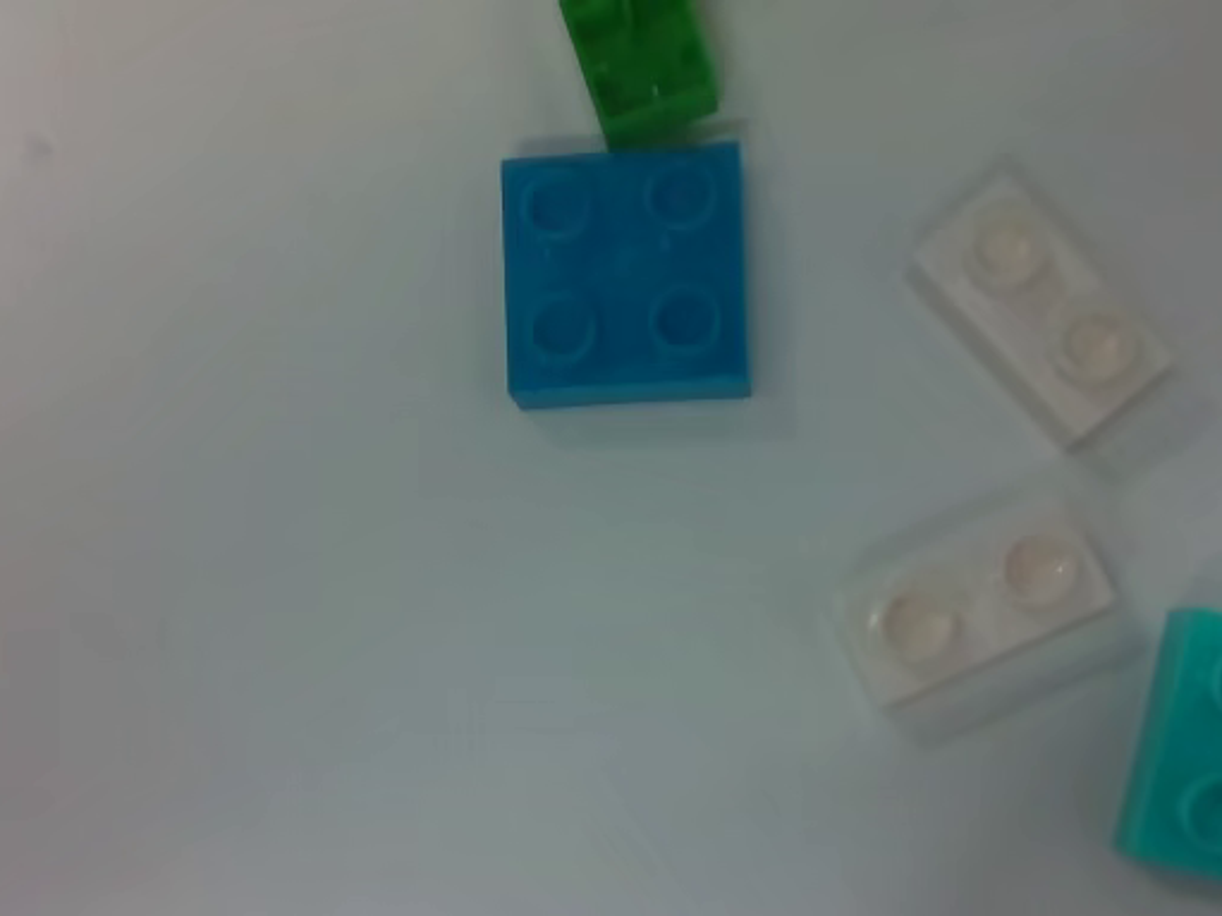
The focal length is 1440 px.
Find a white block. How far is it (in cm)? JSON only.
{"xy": [998, 269], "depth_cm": 18.1}
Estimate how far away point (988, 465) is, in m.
0.186
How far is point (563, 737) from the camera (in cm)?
18.9
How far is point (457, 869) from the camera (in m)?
0.189
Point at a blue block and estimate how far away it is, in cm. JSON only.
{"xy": [622, 245], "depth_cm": 18.4}
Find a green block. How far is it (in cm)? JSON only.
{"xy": [644, 53], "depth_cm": 18.5}
